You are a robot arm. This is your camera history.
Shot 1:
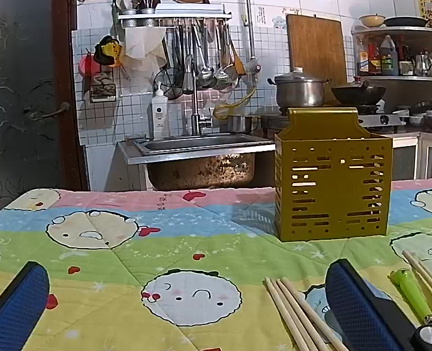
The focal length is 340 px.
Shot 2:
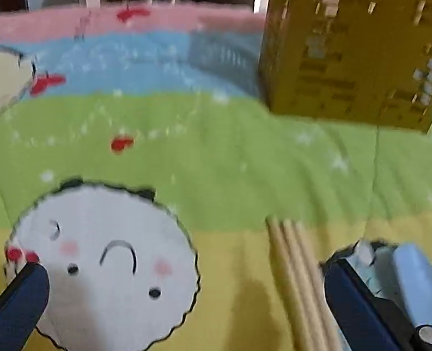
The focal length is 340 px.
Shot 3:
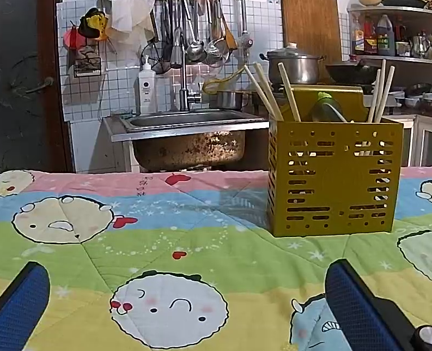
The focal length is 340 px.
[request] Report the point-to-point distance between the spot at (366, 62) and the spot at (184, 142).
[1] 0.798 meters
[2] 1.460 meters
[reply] [2] 1.460 meters
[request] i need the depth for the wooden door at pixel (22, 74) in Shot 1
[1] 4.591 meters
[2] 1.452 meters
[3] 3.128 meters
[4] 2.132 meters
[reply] [2] 1.452 meters
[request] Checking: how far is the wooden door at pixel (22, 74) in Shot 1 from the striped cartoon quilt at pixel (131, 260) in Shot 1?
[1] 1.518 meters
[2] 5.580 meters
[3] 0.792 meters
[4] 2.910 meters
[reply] [1] 1.518 meters
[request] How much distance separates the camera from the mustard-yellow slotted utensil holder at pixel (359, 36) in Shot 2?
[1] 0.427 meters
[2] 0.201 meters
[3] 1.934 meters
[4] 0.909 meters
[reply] [2] 0.201 meters
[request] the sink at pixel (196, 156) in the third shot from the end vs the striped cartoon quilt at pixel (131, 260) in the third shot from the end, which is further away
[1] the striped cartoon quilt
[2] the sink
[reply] [2] the sink
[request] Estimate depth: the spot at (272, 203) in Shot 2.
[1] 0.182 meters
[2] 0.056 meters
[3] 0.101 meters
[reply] [1] 0.182 meters
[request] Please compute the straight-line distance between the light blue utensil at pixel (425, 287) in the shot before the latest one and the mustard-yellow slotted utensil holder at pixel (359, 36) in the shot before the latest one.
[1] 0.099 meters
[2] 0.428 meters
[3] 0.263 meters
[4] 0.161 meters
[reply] [4] 0.161 meters
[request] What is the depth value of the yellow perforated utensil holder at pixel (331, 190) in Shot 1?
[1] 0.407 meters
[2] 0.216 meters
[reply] [1] 0.407 meters
